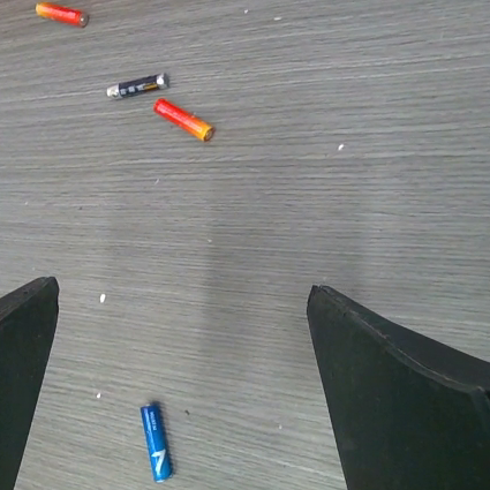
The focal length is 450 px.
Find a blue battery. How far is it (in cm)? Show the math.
Location: (150, 413)
Edges: (148, 404), (164, 480)
Apparent size = sqrt((164 - 148)^2 + (480 - 404)^2) = 78 px
True size ≈ 4.2 cm
Distance from the camera = focal length * true size / apparent size = 450 * 4.2 / 78 = 24.2 cm
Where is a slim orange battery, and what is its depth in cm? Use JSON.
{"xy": [171, 111], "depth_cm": 28.1}
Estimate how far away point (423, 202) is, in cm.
23.0
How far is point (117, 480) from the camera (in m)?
0.277
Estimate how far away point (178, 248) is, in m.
0.279
